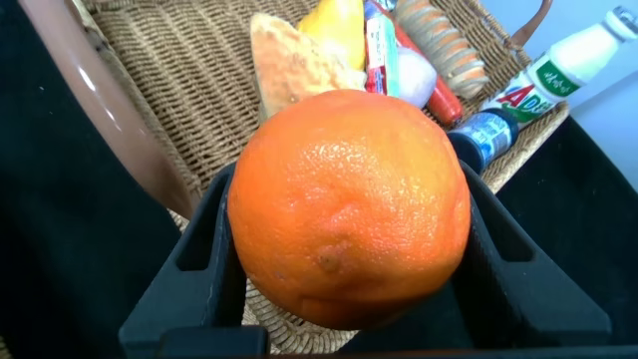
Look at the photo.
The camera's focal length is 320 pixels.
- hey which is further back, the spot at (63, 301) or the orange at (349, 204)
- The spot at (63, 301) is more distant.
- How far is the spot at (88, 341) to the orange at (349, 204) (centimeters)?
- About 17 centimeters apart.
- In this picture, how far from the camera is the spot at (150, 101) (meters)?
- Looks like 0.22 meters.
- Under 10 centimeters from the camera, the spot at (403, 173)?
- yes
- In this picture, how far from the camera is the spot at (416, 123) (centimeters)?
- Roughly 8 centimeters.
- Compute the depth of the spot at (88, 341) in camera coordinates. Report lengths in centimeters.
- About 16 centimeters.
